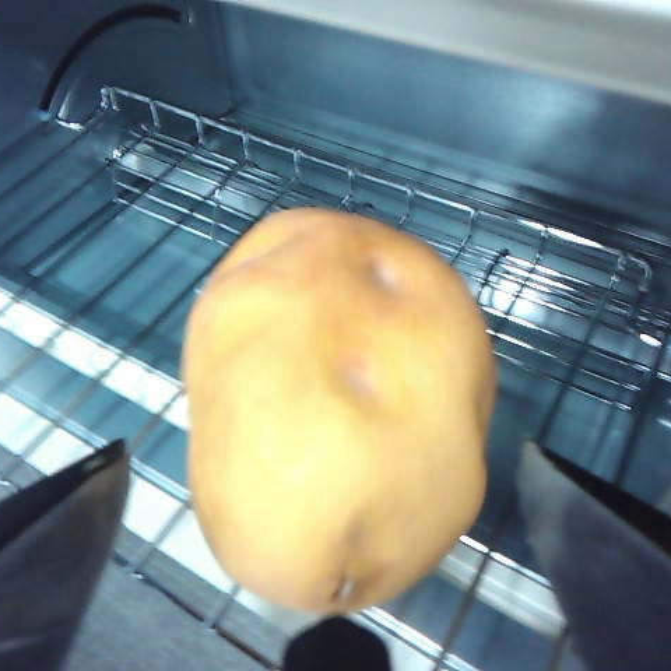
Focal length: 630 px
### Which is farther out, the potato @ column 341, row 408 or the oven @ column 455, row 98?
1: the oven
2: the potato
1

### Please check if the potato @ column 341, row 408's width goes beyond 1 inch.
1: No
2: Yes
2

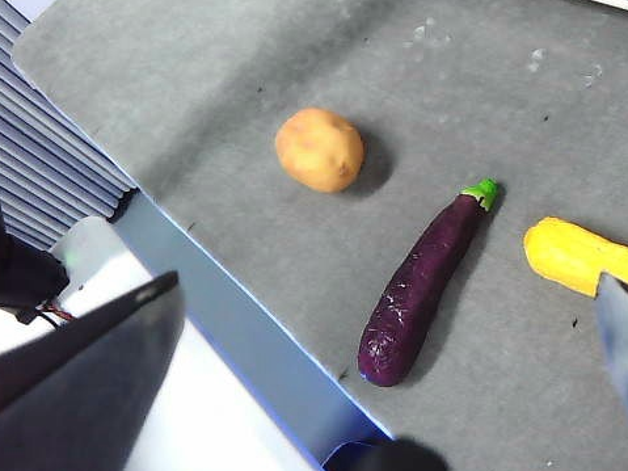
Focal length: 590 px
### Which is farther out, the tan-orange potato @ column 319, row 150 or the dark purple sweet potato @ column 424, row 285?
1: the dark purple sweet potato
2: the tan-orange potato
2

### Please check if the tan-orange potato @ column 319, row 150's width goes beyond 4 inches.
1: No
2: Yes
1

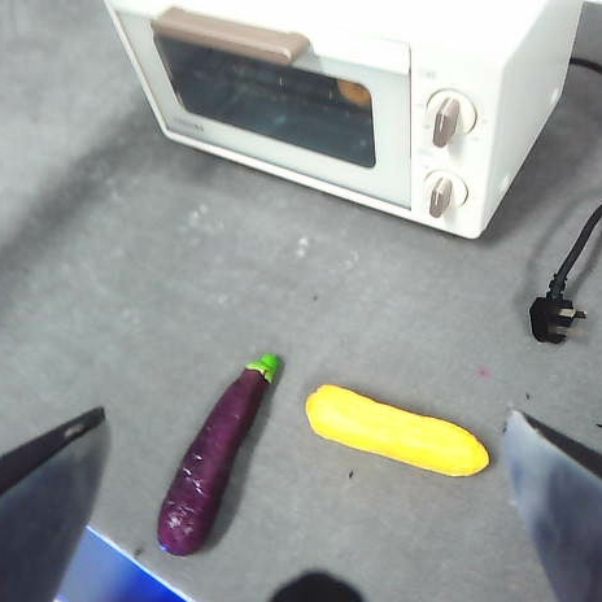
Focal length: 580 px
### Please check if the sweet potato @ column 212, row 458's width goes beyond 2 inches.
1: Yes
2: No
2

